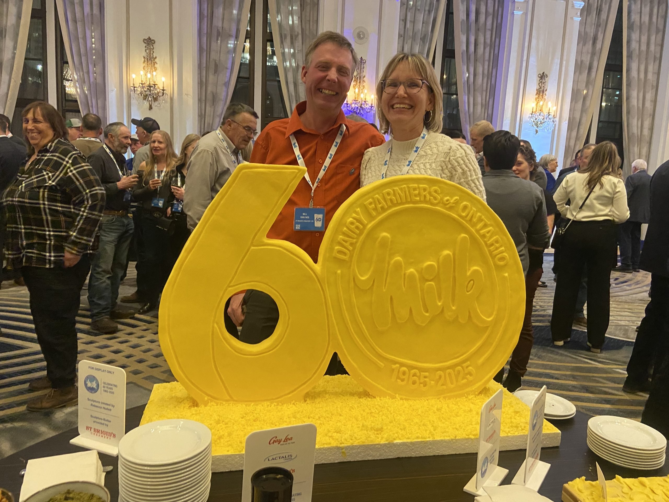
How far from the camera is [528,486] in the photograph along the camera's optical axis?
1.09m

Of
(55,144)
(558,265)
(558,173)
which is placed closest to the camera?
(55,144)

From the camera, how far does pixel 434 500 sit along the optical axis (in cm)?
103

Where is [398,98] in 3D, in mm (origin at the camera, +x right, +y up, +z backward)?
(200, 474, -1441)

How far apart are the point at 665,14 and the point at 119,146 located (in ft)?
33.6

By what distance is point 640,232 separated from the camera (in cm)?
705

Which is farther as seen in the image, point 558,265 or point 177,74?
point 177,74

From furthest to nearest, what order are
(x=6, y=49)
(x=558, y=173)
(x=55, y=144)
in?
1. (x=558, y=173)
2. (x=6, y=49)
3. (x=55, y=144)

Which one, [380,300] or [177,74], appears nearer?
[380,300]

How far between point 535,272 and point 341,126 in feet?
5.71

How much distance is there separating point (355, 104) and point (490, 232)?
22.9 feet

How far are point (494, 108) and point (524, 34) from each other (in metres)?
1.38

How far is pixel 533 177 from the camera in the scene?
4383 mm

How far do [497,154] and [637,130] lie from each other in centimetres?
875

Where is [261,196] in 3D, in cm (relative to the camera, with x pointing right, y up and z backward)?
(-20, 15, -124)

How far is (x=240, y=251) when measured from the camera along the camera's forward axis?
4.06 ft

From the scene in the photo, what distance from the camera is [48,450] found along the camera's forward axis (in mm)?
1131

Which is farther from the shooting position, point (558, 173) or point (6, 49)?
point (558, 173)

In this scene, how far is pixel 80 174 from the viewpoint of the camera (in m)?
2.42

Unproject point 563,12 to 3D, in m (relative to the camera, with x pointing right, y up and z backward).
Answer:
(4.20, 4.38, -8.50)

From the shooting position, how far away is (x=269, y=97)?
852 cm

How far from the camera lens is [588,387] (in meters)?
3.08

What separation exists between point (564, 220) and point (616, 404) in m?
1.80
